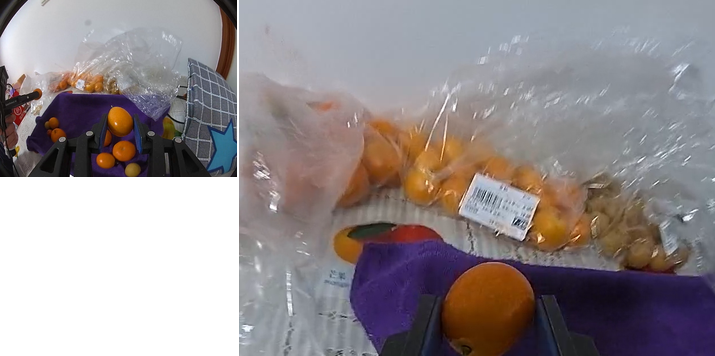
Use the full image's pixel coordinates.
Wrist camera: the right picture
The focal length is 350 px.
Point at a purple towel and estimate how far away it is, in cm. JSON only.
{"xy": [630, 317], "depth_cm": 25.7}
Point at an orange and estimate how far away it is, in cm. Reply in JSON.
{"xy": [489, 318], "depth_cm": 10.7}
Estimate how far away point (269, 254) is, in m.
0.186
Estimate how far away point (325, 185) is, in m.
0.227
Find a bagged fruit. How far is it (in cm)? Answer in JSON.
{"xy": [494, 195], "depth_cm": 28.8}
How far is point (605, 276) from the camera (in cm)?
24.4
